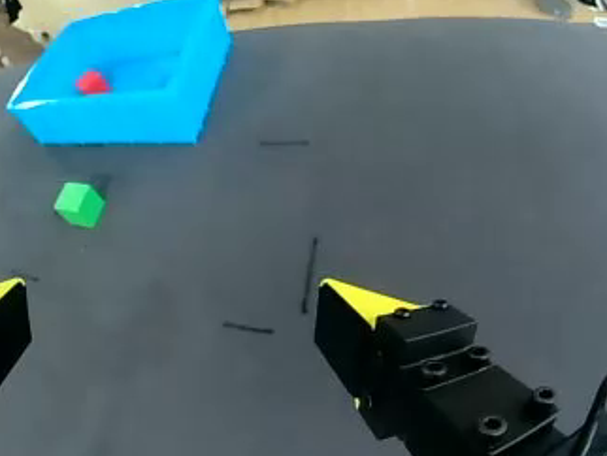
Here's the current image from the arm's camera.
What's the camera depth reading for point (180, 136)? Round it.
14in
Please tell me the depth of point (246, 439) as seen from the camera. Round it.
9in
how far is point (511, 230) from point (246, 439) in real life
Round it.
9in
